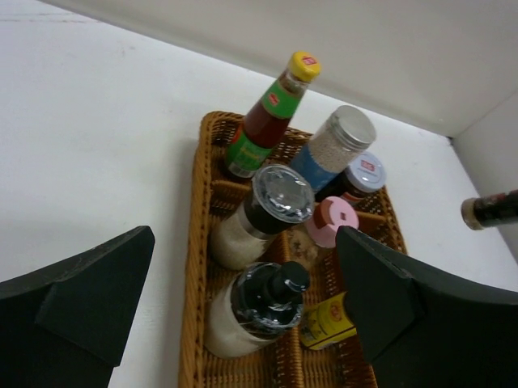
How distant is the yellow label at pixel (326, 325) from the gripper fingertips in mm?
approximately 204 mm

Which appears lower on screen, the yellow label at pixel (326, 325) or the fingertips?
the yellow label at pixel (326, 325)

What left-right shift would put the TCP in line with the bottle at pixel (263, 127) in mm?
right: 16 mm

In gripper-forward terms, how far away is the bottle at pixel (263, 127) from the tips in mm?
approximately 209 mm

